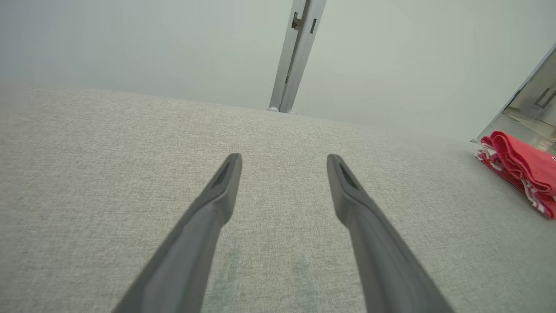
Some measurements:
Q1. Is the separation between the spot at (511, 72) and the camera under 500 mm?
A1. No

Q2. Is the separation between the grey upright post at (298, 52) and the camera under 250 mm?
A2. No

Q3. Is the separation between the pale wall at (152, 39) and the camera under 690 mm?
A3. Yes

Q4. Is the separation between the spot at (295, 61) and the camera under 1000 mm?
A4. Yes

